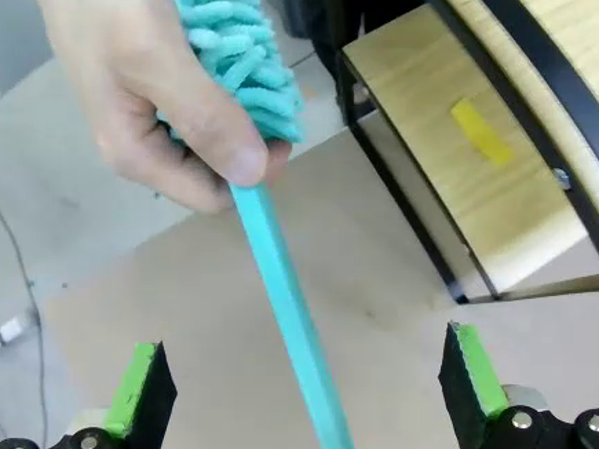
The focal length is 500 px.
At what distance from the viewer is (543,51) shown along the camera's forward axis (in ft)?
0.441

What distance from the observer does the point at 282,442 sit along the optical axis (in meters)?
0.452

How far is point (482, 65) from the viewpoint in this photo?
149 mm

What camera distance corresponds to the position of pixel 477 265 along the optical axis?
0.307 meters

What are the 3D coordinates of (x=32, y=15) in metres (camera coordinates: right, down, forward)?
(-1.022, -0.795, 1.608)

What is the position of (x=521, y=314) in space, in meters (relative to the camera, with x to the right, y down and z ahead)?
(0.212, 0.088, 0.442)

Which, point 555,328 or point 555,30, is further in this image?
point 555,328

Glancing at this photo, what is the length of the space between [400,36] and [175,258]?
12.13 inches

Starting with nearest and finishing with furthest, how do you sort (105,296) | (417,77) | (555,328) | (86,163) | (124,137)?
(124,137) < (417,77) < (555,328) < (105,296) < (86,163)

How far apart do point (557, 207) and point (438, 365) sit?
0.680ft

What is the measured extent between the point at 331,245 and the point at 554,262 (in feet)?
0.727

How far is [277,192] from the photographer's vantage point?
496 millimetres

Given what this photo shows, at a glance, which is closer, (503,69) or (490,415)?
(490,415)

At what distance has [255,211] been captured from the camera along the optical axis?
6.98 inches

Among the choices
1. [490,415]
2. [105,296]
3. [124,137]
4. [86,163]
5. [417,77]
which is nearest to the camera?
[490,415]

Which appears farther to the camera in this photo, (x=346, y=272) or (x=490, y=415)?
(x=346, y=272)

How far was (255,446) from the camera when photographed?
455 mm

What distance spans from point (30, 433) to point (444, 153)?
5.324 ft

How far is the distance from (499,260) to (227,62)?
21.4 centimetres

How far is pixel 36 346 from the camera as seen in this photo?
1427mm

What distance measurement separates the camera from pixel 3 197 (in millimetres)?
1528

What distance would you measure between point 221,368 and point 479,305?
25.6cm

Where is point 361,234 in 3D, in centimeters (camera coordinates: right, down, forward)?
(5.9, 1.0, 47.7)
